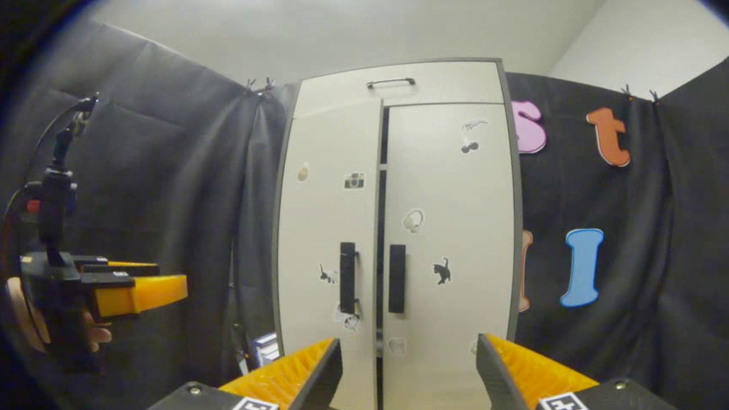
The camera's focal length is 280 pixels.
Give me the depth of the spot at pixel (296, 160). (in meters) I'd estimate 0.595 m.
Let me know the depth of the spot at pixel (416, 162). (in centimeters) Depth: 52.8 cm.
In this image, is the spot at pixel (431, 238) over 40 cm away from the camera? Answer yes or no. yes
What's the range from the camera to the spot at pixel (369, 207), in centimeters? 49.0 cm.
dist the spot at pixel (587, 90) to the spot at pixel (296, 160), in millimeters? ~1124 mm
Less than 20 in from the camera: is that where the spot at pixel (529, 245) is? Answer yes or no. no
